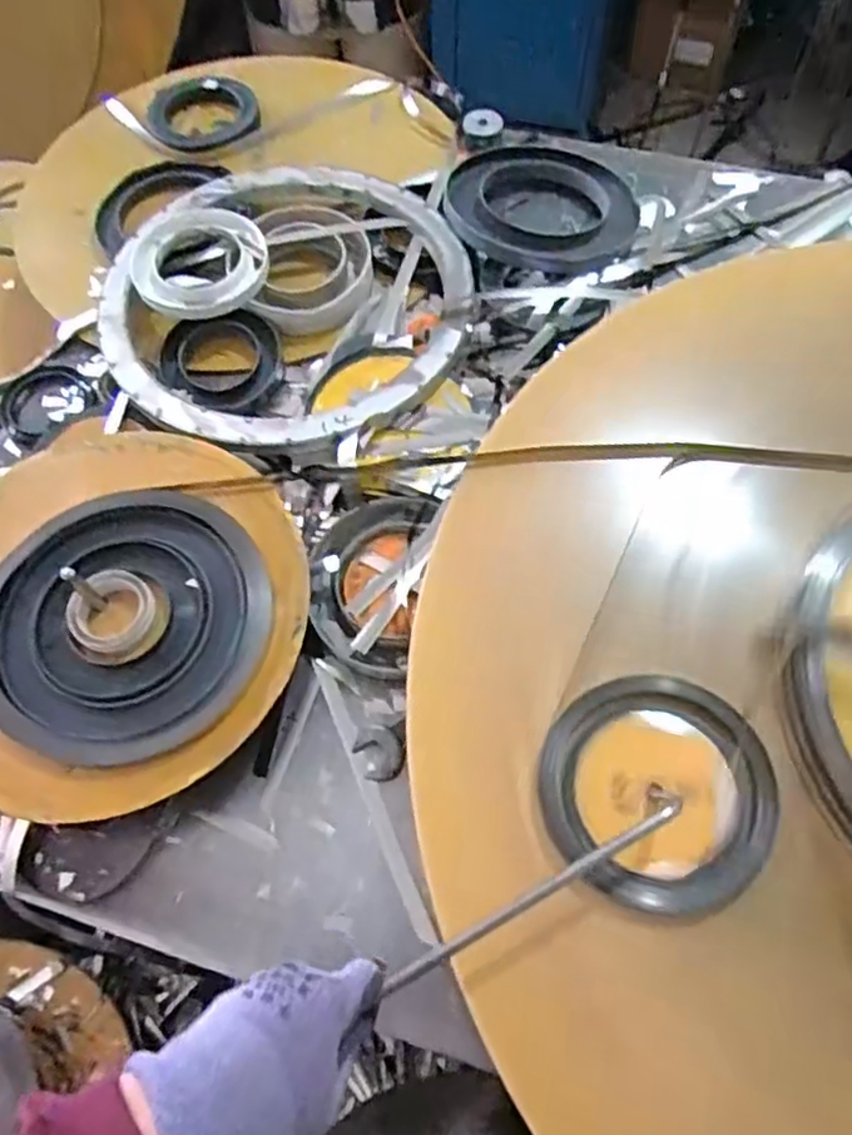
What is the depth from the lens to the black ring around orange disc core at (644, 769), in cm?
49.2
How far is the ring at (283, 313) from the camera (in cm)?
72.8
